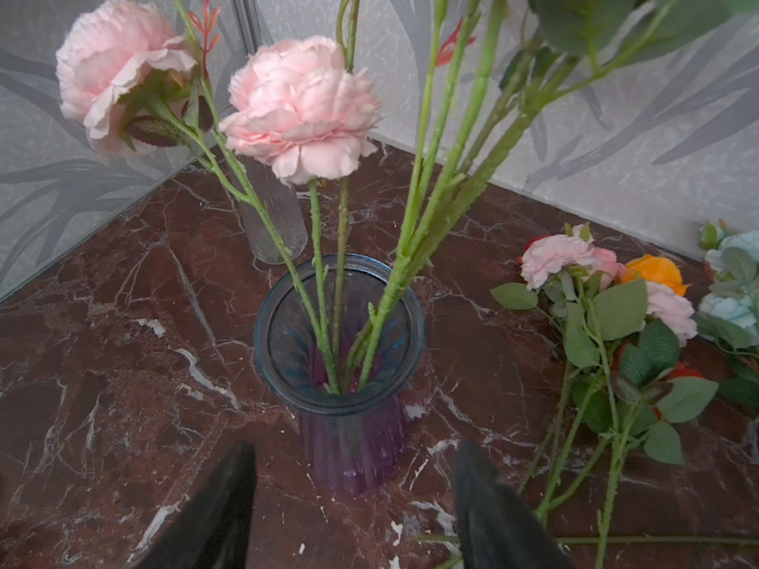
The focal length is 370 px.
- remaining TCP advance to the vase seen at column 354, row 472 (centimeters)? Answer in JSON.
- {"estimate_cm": 14.3}
